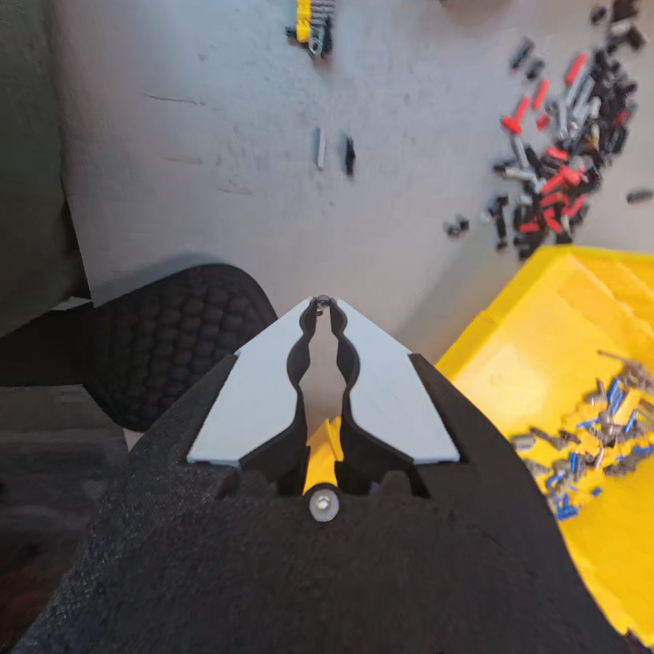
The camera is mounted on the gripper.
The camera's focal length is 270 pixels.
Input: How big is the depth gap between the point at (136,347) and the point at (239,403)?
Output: 15.5 cm
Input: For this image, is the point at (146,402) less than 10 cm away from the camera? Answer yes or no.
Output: No
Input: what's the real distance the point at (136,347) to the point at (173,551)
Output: 23.1 cm
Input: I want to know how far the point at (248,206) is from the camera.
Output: 21.8 cm
